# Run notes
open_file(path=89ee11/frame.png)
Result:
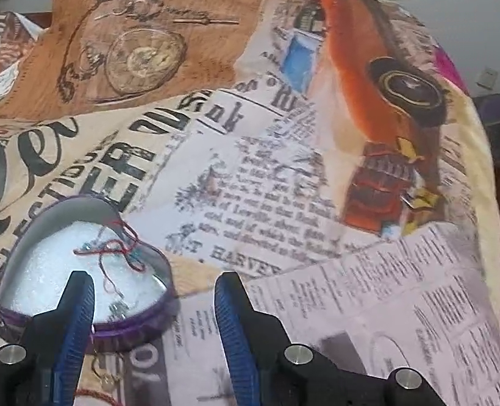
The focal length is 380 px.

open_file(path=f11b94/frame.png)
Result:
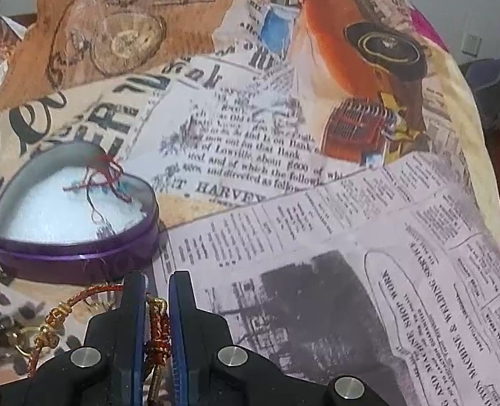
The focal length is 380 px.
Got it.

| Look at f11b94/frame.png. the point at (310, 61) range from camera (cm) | 52.8 |
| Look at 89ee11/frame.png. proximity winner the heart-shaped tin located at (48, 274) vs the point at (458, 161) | heart-shaped tin located at (48, 274) |
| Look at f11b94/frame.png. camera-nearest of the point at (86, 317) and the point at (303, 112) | point at (86, 317) |
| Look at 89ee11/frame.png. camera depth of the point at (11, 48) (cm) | 78.9 |
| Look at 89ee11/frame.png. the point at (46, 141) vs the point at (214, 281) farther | point at (46, 141) |
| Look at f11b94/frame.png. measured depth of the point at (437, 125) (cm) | 46.5 |
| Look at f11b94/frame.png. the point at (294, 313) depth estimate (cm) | 19.7 |
